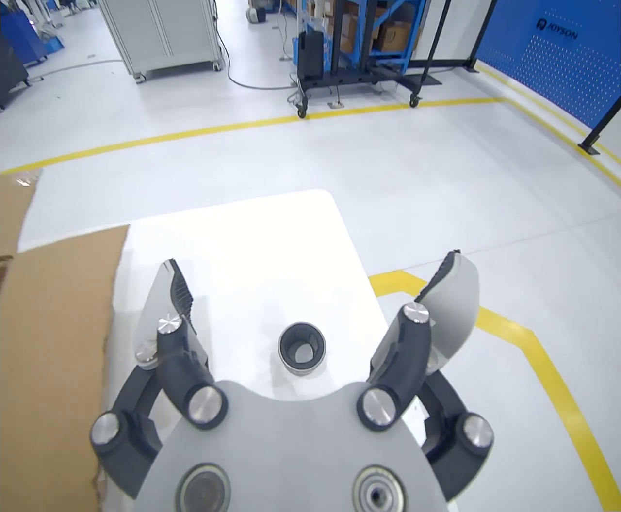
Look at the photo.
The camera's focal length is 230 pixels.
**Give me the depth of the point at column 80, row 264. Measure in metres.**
0.192

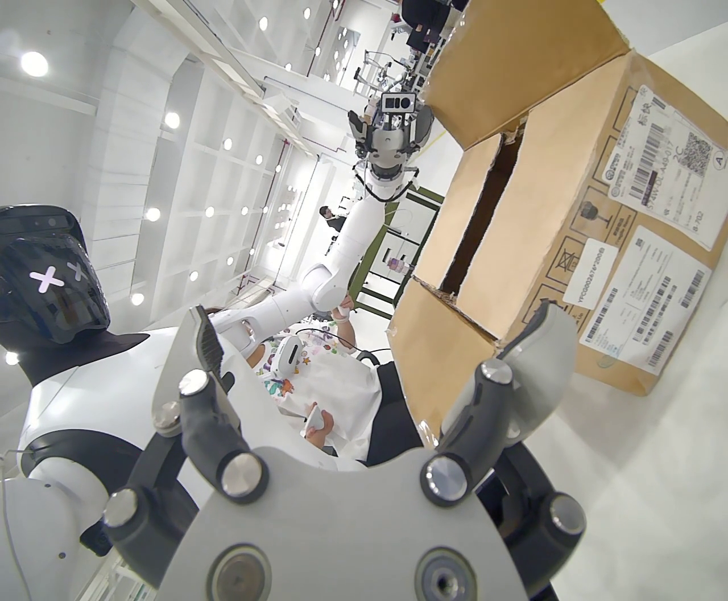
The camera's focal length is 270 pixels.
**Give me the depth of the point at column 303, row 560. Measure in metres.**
0.045

